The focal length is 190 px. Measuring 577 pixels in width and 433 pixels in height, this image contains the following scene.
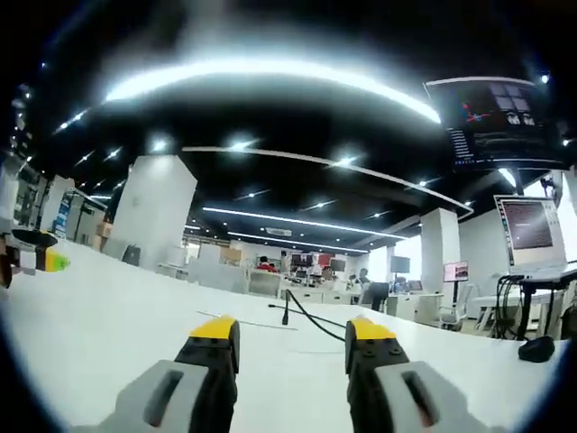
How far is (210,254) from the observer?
116.2 cm

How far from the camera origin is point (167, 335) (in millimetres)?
194

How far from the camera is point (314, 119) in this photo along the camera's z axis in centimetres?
208.4

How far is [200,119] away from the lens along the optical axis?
2.069 meters

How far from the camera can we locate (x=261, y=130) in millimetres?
2291

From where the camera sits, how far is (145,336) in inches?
6.73

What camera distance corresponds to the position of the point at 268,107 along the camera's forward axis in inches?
77.15

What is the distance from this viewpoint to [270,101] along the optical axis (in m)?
1.878

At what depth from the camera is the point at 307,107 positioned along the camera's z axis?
6.348 ft
